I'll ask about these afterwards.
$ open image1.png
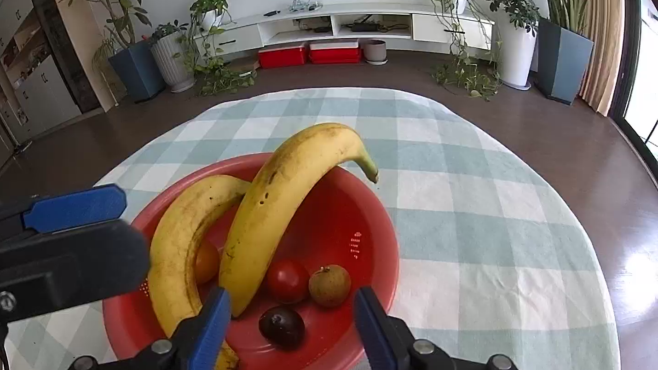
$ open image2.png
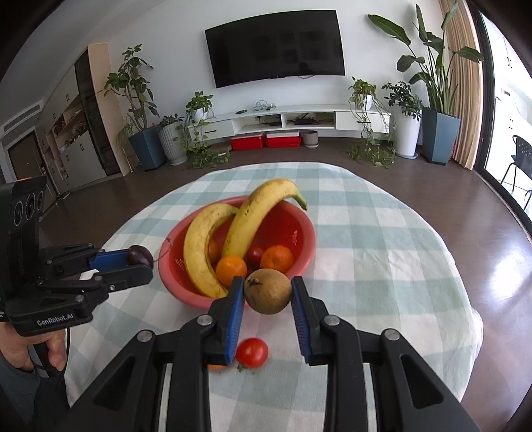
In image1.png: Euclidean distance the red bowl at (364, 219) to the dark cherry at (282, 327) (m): 0.08
